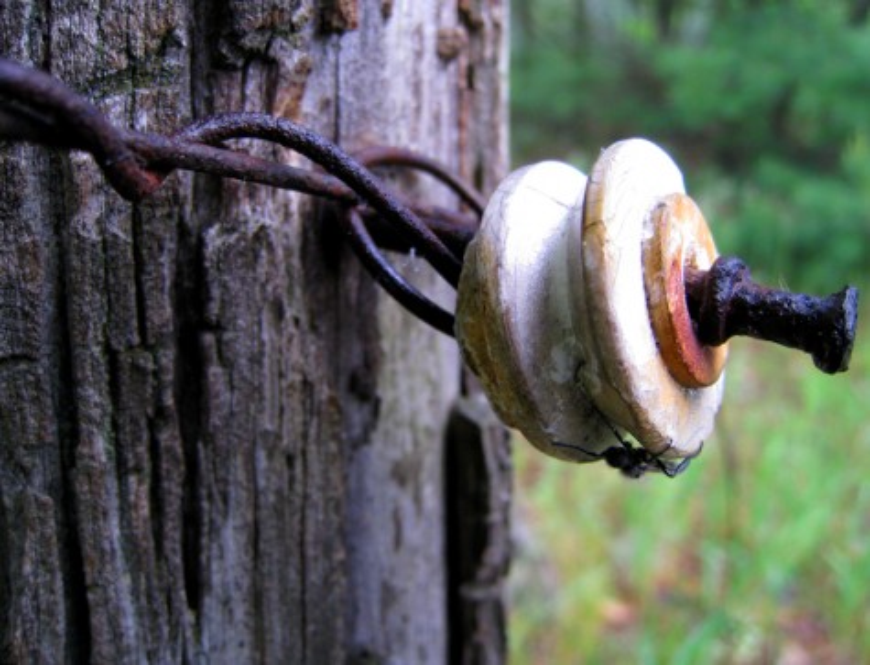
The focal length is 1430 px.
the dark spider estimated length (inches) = 0.7
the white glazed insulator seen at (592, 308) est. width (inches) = 1.4
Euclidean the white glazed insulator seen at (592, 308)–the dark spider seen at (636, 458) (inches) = 1.2
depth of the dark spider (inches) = 7.5
